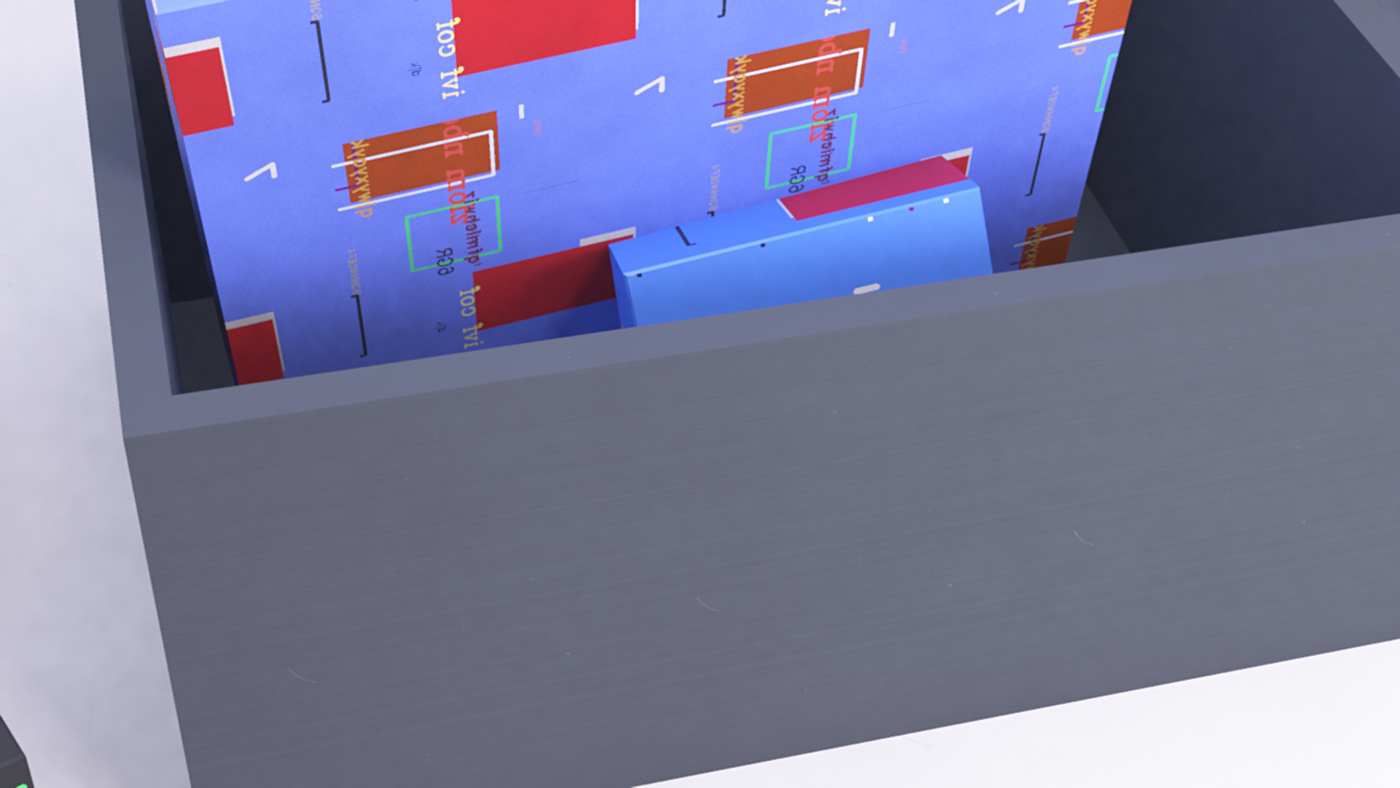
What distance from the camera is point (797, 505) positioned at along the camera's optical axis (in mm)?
595

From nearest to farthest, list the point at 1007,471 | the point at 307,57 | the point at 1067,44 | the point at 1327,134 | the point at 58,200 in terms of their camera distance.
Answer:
the point at 307,57
the point at 1007,471
the point at 1067,44
the point at 1327,134
the point at 58,200

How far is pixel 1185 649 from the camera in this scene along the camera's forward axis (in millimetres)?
686

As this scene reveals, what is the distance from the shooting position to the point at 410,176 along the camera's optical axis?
1.967 feet

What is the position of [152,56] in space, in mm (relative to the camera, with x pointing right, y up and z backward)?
(-181, 112, -738)

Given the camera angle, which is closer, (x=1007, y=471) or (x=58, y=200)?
(x=1007, y=471)

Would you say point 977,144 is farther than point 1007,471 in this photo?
Yes

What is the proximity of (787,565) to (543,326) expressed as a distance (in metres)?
0.12

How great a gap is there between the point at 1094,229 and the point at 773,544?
306mm

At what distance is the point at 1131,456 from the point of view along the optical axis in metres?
0.62

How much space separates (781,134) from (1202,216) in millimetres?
213

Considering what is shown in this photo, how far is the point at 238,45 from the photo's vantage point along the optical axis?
1.782 feet

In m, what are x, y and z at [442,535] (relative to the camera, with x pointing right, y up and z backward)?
(-0.066, -0.036, -0.567)

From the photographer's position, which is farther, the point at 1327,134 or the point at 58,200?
the point at 58,200

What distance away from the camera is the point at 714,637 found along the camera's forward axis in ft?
2.04

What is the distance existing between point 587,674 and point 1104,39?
0.24 m

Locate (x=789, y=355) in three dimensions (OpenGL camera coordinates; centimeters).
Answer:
(2.2, 1.0, -55.6)

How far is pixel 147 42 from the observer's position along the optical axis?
28.89 inches

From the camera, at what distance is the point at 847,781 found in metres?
0.66

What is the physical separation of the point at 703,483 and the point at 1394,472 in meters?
0.22

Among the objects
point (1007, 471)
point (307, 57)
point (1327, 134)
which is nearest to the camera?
point (307, 57)

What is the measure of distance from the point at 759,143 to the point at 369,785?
213 mm

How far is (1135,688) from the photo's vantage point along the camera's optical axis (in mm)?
693
